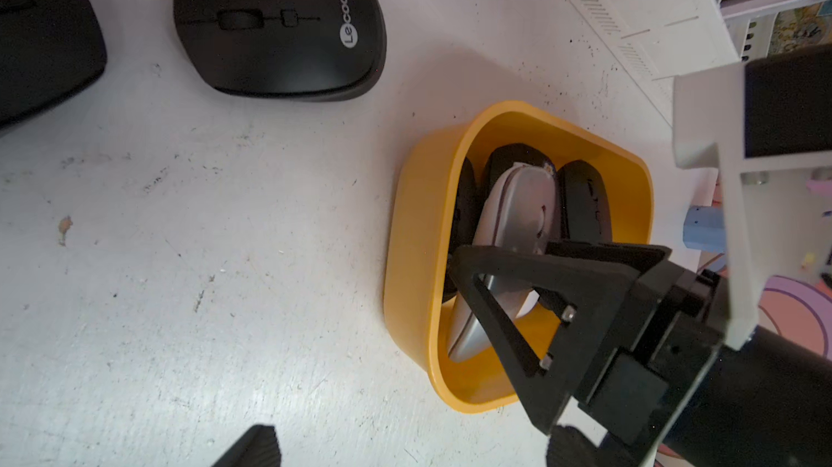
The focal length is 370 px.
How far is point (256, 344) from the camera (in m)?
0.195
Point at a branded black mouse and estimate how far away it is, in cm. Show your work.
Location: (277, 17)
Opposite edges: (174, 15), (384, 30)
Apparent span = √((384 − 174)² + (30 − 15)²) = 211 px
True span ≈ 9.0 cm
Distance = focal length × true span / apparent span = 370 × 9.0 / 211 = 15.8 cm
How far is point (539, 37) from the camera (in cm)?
29.8
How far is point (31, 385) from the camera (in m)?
0.145
